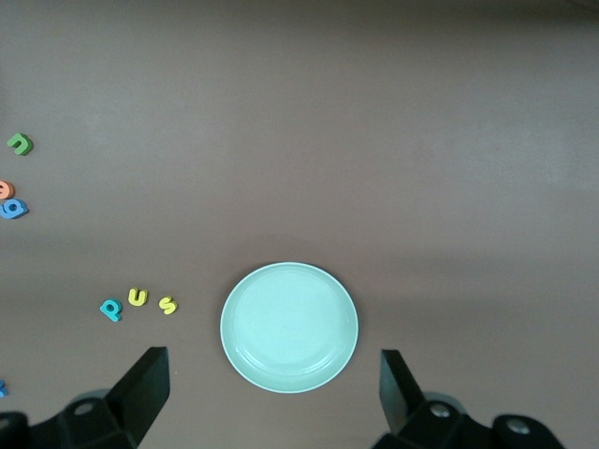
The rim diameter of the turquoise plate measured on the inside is 19 cm.
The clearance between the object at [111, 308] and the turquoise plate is 15 cm.
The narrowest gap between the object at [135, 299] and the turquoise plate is 11 cm.
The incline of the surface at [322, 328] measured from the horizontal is 4 degrees.
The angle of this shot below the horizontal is 83 degrees.
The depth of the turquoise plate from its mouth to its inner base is 2 cm.
